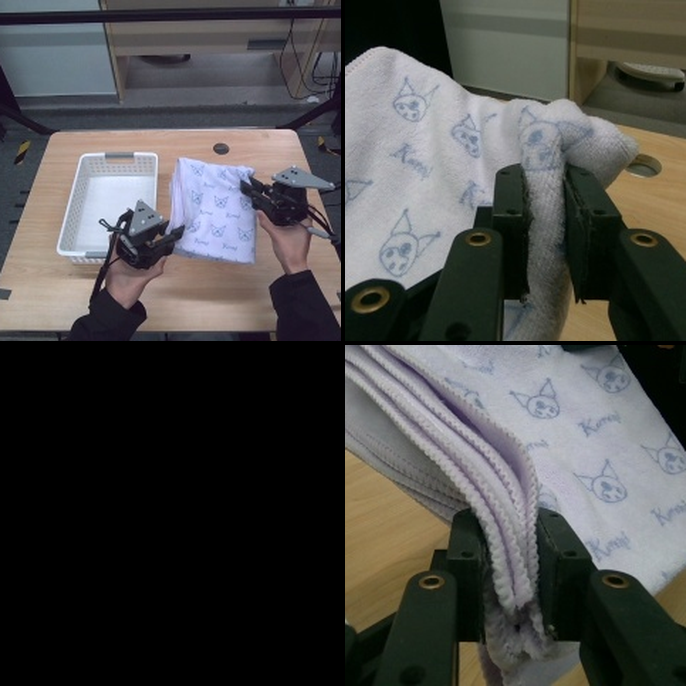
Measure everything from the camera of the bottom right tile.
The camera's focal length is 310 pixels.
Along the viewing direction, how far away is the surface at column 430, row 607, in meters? Estimated at 0.060 m.
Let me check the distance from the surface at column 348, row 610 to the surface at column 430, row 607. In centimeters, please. The distance is about 22.5 cm.
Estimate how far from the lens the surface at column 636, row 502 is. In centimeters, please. It's 16.2 cm away.
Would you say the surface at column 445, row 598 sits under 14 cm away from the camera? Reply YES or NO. YES
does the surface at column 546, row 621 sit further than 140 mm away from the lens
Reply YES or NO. NO
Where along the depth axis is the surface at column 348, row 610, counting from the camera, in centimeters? Roughly 23.8 cm.
